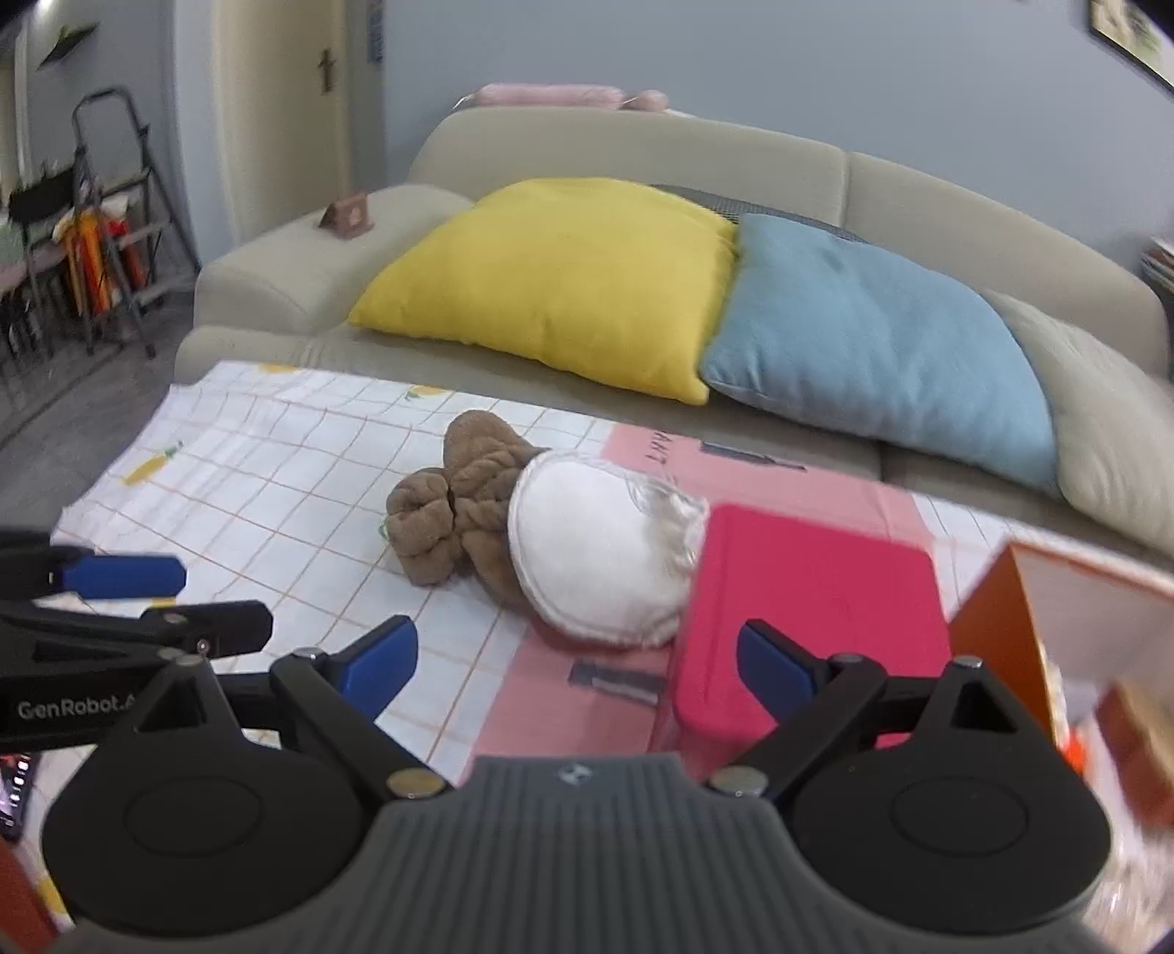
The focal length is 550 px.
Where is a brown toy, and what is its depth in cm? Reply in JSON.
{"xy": [446, 514], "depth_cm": 33.7}
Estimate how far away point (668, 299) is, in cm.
51.2
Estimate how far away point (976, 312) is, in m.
0.52
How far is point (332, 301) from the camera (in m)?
0.72
